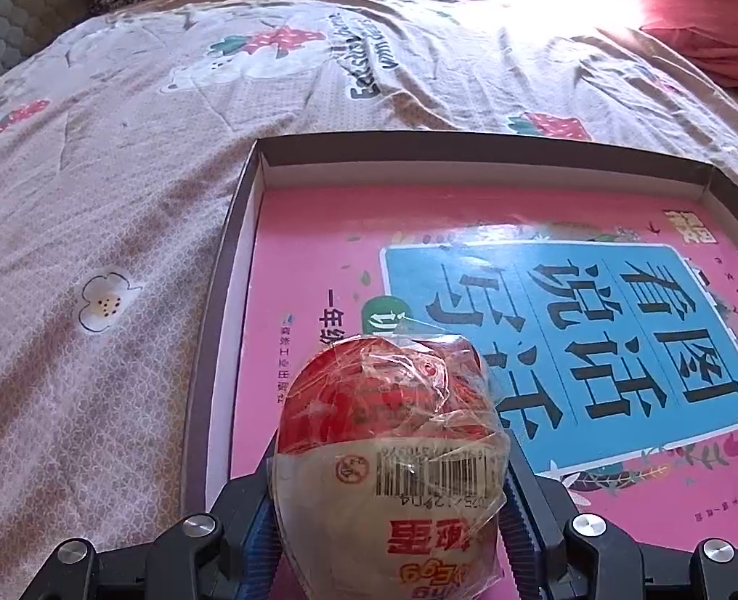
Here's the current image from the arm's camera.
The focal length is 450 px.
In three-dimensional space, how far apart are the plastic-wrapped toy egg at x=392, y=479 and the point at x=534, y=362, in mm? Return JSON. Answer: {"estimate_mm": 101}
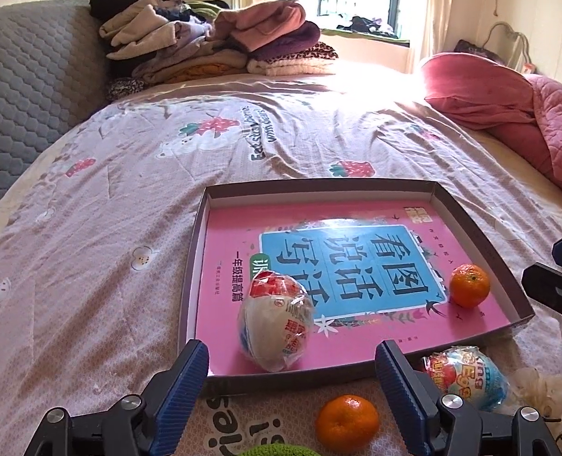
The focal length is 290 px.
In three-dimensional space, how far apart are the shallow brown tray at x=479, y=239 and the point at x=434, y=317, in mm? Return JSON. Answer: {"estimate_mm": 122}
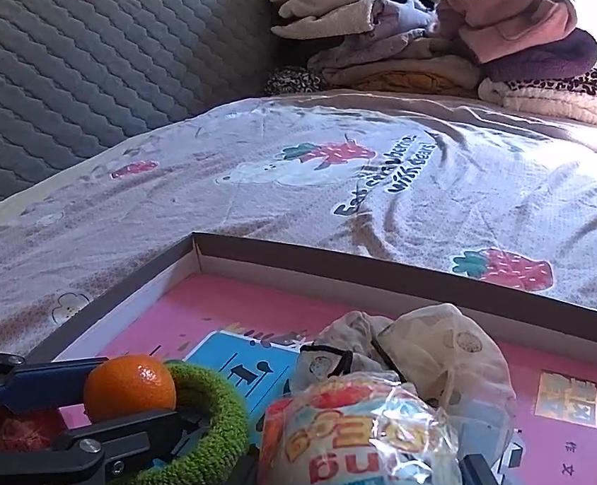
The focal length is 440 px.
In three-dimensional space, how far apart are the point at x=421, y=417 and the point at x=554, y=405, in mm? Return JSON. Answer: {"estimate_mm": 120}
